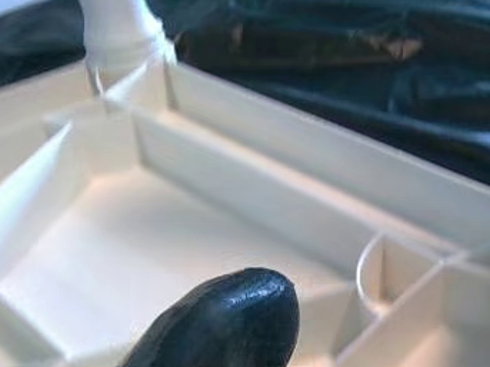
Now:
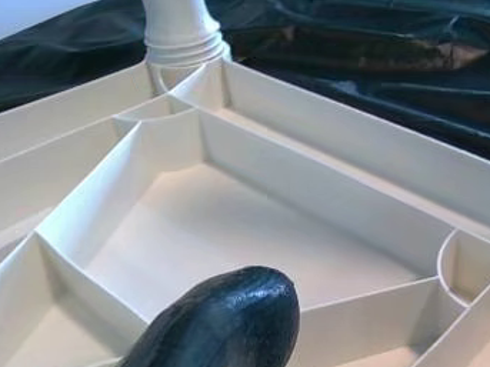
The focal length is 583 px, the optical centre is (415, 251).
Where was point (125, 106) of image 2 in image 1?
[59, 109]
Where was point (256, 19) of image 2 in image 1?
[207, 16]
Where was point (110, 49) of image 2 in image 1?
[57, 50]
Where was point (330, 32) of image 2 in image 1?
[281, 30]
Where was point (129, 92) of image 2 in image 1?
[66, 94]
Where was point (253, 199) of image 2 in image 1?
[187, 203]
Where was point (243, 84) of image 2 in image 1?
[186, 85]
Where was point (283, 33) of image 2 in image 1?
[231, 31]
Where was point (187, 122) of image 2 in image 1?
[122, 124]
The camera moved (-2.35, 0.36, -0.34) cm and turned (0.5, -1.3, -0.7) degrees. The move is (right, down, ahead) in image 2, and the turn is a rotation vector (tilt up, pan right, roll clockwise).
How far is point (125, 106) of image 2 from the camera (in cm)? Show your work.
Match in image 1: (59, 109)
Lens distortion: too large to triangulate
Depth: about 31.5 cm
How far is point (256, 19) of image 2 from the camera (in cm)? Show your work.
Match in image 1: (207, 16)
Lens distortion: small
Corrected for the turn = (207, 16) rotated by (-0.5, 1.3, 0.7) degrees = (225, 21)
Parallax in x = 225 - 256 = -31 px
Pixels from centre = 225 - 415 = -190 px
Depth = (focal length * move right - pixels from centre * move ahead) / parallax = (583 * (-2.35) - (-190) * (-0.34)) / (-31) = (-1370.05 - 64.6) / (-31) = -1434.65 / (-31) = 46.3 cm
